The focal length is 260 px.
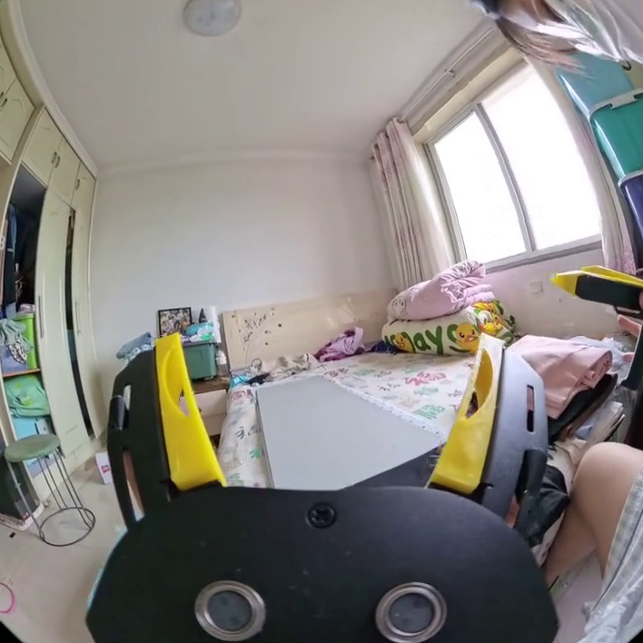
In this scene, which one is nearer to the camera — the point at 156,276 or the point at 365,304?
the point at 156,276

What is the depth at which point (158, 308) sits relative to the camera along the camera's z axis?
202.4 centimetres

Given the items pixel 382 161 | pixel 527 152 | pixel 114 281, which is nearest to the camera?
pixel 527 152

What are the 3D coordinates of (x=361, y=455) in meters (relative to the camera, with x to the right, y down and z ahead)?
(0.095, 0.319, 0.555)

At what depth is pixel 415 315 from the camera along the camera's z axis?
1698 mm

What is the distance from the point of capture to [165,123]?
1.666m

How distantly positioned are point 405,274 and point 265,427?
210.4 cm

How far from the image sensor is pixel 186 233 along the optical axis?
2122 mm

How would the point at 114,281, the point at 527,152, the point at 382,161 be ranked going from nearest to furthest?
the point at 527,152 < the point at 114,281 < the point at 382,161

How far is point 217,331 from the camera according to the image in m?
2.144

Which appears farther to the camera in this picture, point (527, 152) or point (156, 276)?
point (156, 276)

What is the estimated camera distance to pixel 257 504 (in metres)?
0.048

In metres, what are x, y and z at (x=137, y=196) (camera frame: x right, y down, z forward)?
(-1.822, -1.214, 1.947)

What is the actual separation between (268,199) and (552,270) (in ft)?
8.270

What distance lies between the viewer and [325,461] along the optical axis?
1.821ft

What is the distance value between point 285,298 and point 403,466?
6.826 ft

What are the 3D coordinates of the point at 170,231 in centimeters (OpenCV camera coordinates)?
(-142.6, -83.9, 206.8)

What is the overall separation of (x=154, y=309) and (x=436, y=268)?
8.307 feet

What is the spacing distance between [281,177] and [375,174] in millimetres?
1132

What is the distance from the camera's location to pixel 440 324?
4.842 ft

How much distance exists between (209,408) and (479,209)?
2.721m

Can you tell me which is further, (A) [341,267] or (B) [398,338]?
(A) [341,267]

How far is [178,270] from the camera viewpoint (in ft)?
6.865
